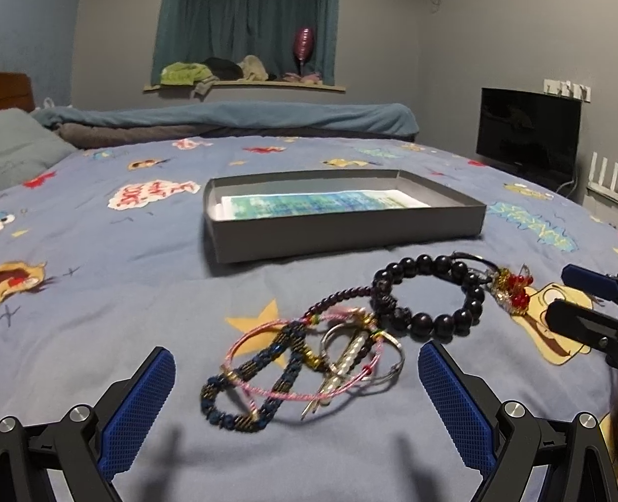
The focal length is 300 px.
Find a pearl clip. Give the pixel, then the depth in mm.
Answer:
(347, 362), 156 mm

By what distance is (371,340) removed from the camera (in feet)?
0.555

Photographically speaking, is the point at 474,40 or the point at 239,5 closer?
the point at 474,40

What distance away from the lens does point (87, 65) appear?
155.9cm

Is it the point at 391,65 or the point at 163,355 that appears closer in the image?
the point at 163,355

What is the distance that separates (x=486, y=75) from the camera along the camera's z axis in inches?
61.83

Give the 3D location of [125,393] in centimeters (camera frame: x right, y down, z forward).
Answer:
(-5.4, 4.2, 7.0)

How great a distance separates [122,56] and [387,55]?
2190 mm

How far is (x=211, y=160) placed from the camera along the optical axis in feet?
2.256

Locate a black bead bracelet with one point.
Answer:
(426, 303)

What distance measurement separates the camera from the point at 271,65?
2567 mm

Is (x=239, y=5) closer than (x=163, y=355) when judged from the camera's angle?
No

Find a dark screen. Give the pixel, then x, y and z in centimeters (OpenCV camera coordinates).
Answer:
(529, 132), at (117.7, -63.9, 121.0)

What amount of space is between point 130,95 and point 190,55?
79.6 cm

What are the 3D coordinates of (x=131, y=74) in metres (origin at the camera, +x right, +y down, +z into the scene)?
(-1.335, -1.374, 1.749)

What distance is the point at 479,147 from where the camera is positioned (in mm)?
1601

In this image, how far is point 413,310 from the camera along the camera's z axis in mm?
190

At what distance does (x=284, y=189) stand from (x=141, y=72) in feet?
7.355

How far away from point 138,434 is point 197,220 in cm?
29.2

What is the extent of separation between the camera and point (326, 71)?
221.6cm

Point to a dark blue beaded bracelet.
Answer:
(248, 394)

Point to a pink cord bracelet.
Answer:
(271, 384)
